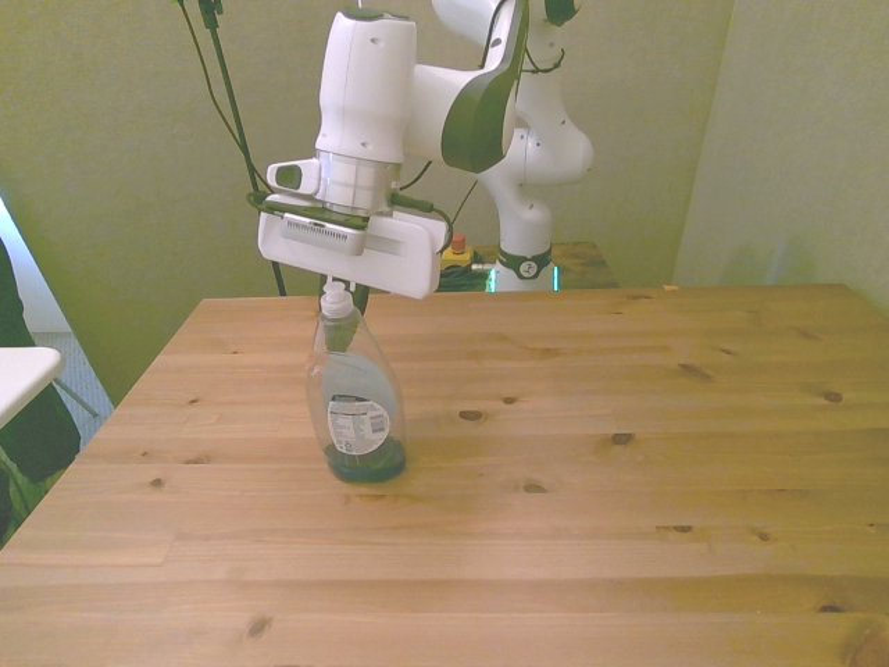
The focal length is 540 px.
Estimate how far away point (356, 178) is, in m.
0.507
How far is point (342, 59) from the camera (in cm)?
47.6
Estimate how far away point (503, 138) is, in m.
0.551
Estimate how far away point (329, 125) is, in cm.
50.2
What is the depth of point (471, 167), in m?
0.567
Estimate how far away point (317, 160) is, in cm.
51.6
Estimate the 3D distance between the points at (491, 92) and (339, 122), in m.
0.152
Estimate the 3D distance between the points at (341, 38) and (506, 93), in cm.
16.8
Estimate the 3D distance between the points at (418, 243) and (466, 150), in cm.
10.9
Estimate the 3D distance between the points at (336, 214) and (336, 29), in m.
0.160
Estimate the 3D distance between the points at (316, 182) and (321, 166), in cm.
1.7
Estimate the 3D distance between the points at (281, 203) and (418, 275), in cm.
16.2
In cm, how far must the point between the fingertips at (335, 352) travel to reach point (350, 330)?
3.5
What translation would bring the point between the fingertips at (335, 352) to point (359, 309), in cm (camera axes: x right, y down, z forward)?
3.0, -4.8, -1.9
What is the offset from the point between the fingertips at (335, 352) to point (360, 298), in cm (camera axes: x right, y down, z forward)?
3.3, -5.9, -3.1
